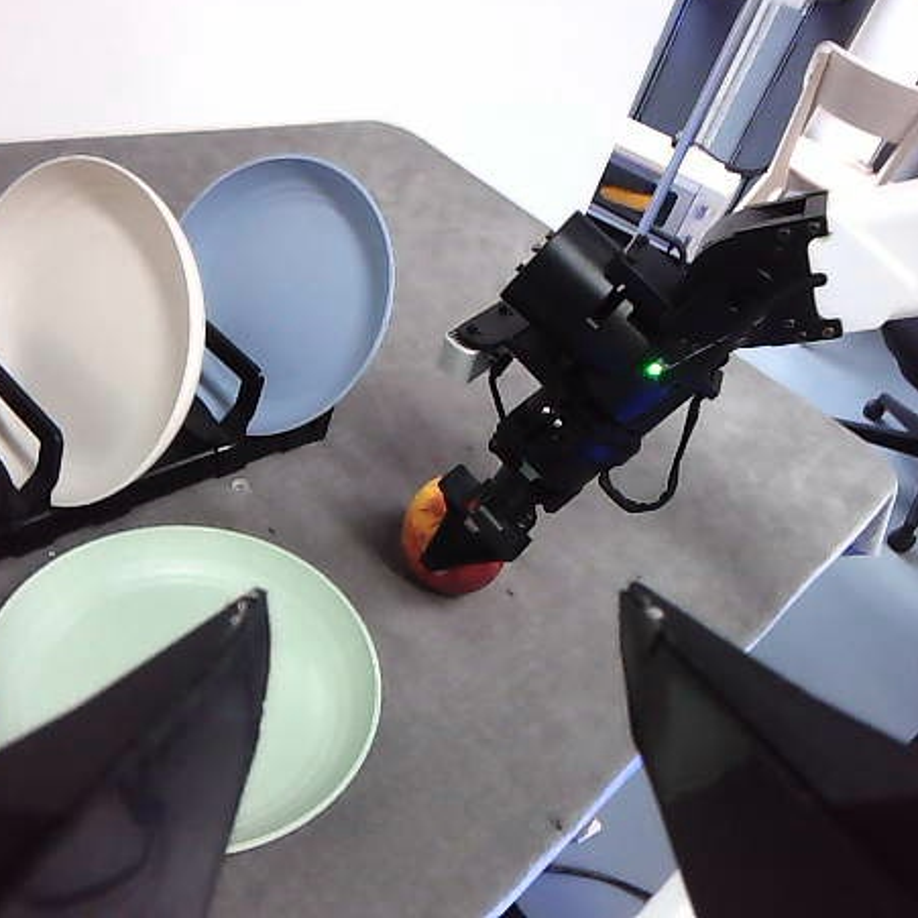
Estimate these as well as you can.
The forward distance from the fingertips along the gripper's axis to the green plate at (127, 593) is 34.7 cm.
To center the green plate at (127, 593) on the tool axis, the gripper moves 18.2 cm left and 20.0 cm down.
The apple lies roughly 44.8 cm from the fingertips.
